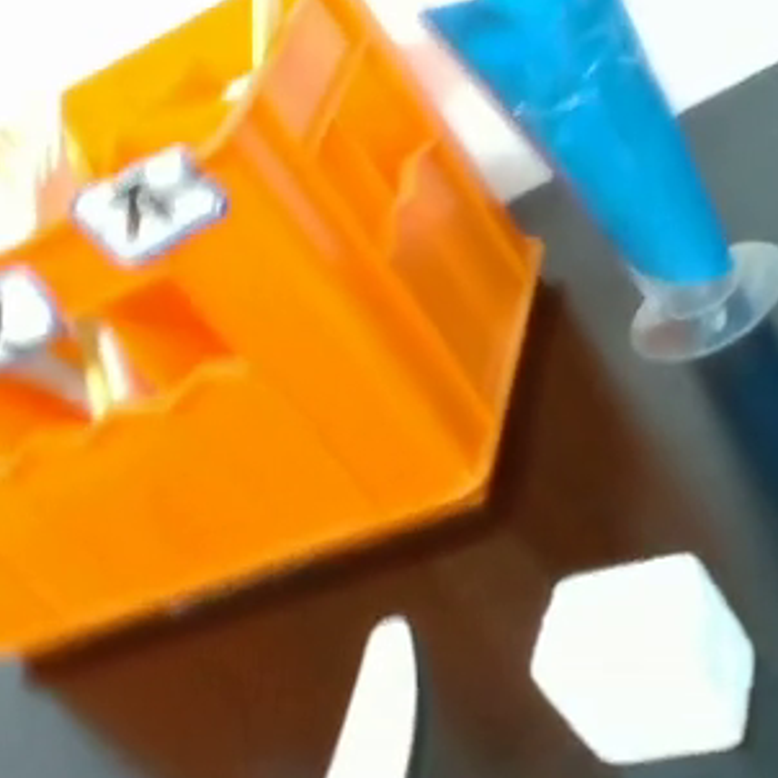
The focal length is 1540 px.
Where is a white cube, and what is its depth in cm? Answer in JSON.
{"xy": [645, 660], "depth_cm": 31.9}
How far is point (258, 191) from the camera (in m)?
0.393
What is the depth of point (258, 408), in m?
0.435
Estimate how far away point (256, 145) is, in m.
0.396
